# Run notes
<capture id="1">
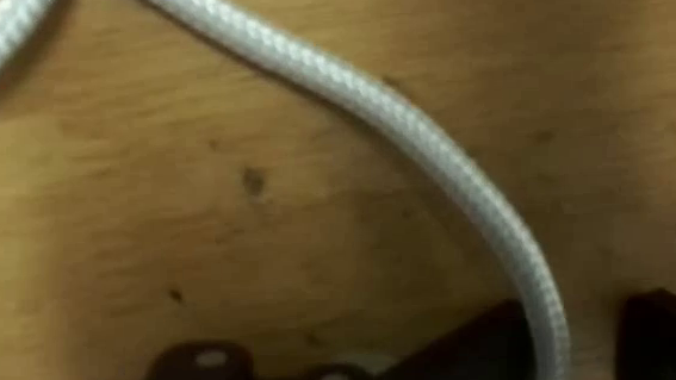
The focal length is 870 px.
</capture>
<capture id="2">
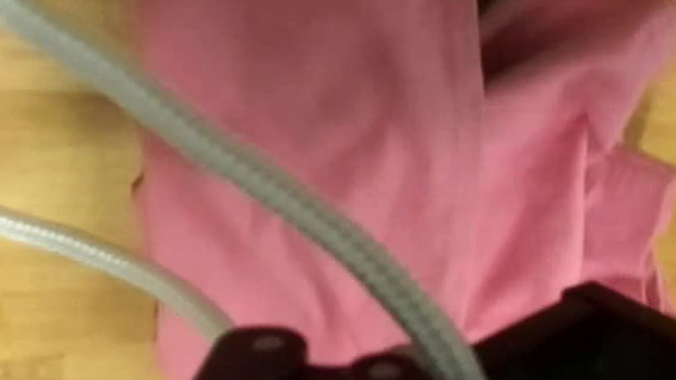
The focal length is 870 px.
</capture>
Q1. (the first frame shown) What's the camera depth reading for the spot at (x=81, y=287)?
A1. Approx. 143 mm

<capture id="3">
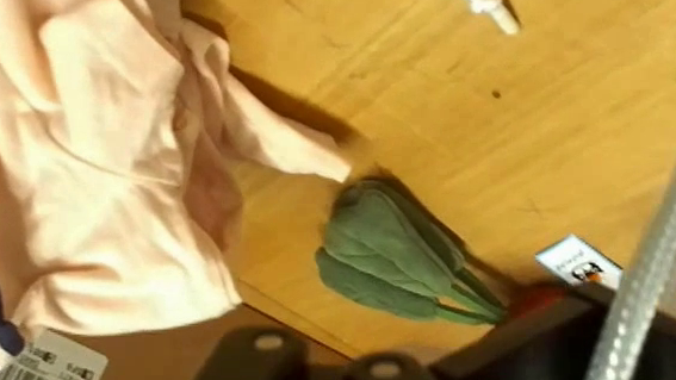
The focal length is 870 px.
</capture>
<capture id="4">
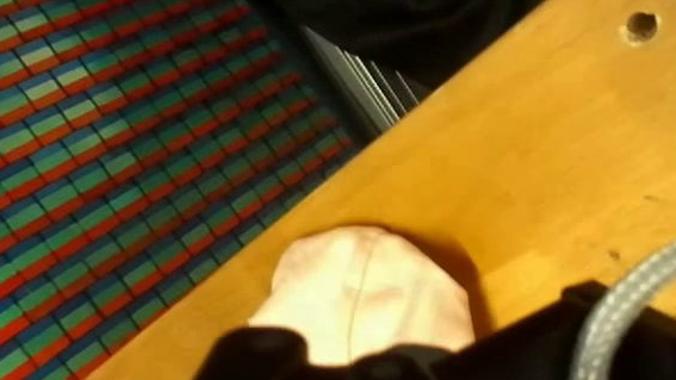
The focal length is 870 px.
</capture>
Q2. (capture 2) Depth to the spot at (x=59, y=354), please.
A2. Approx. 278 mm

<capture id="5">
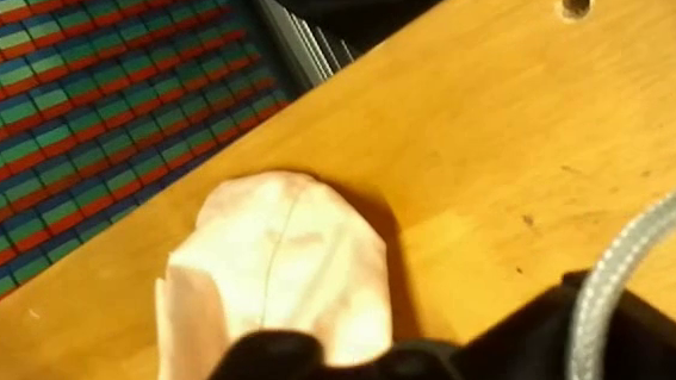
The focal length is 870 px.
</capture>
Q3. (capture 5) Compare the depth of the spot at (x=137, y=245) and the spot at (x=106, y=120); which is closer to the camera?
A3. The spot at (x=137, y=245)

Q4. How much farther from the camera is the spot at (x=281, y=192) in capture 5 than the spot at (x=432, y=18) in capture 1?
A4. 222 mm

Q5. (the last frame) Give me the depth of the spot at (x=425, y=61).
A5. Approx. 313 mm

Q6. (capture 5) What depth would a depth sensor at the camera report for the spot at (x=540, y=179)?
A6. Approx. 305 mm

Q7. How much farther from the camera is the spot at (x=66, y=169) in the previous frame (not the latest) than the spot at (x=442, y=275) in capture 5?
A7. 715 mm

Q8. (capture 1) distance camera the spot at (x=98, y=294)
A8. Approx. 143 mm

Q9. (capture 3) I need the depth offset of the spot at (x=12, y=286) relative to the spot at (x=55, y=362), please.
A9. Approx. -137 mm

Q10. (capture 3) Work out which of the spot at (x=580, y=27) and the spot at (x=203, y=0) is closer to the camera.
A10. The spot at (x=580, y=27)

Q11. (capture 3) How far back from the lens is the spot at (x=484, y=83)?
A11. Approx. 407 mm

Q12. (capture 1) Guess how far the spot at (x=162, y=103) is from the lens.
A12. Approx. 138 mm

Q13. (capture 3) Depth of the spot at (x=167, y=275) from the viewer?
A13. Approx. 415 mm

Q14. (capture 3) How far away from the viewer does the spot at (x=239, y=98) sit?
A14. Approx. 442 mm

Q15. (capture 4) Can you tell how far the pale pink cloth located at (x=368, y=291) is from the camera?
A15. Approx. 340 mm

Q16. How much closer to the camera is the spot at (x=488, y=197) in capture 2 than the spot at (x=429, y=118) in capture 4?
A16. 76 mm

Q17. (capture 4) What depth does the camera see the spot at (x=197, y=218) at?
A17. Approx. 1136 mm

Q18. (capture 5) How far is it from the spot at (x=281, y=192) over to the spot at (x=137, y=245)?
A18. Approx. 130 mm

